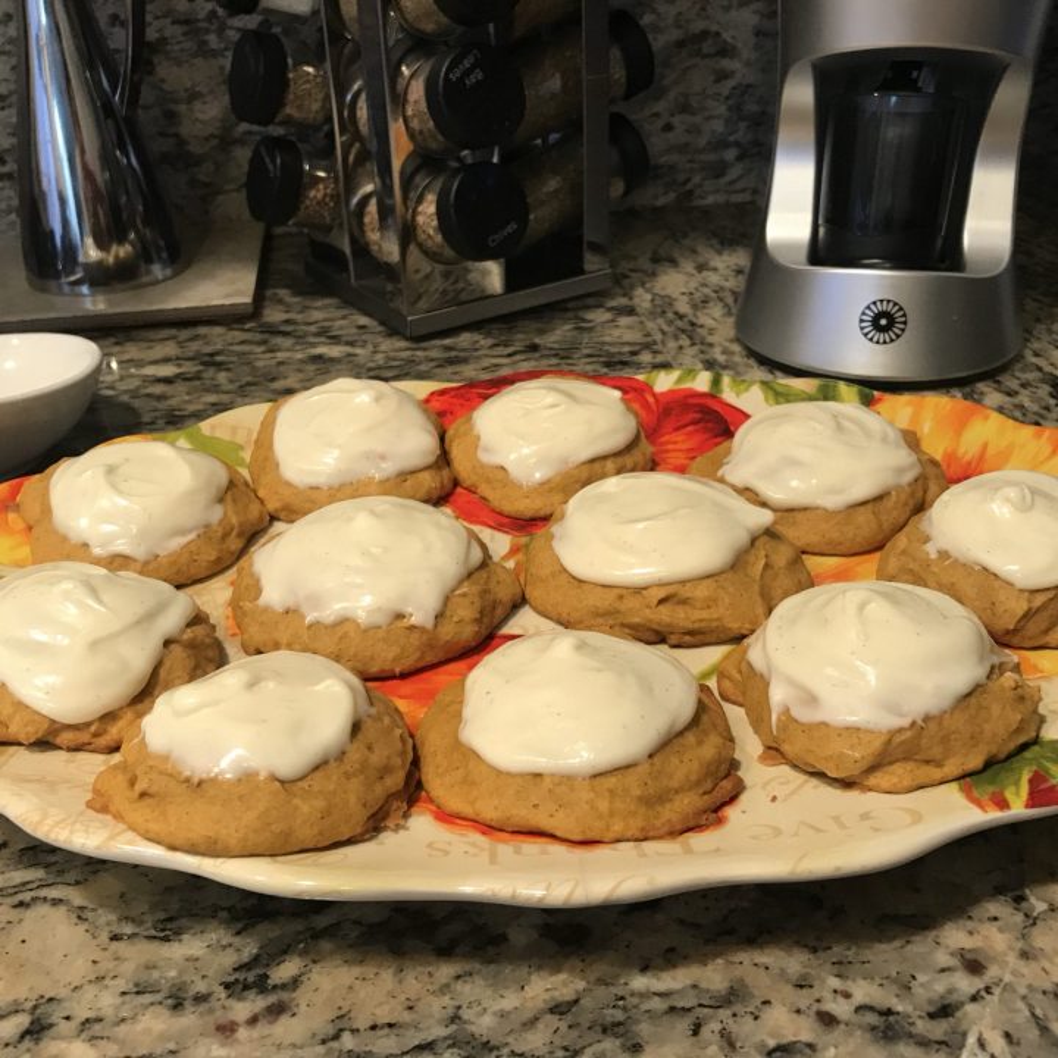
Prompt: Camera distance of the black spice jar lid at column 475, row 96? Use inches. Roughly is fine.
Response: 25

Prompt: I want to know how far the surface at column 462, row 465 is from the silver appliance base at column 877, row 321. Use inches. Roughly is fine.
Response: 6

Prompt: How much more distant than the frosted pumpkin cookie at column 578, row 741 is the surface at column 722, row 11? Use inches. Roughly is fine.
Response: 13

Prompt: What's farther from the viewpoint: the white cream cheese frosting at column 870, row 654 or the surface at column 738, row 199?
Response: surface at column 738, row 199

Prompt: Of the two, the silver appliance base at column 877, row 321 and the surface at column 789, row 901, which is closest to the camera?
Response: surface at column 789, row 901

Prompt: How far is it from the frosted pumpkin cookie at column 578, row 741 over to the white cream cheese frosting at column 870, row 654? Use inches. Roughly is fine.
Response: 3

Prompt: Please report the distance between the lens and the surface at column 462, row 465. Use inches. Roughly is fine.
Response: 24

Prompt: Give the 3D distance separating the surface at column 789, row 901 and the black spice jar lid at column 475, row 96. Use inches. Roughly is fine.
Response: 12

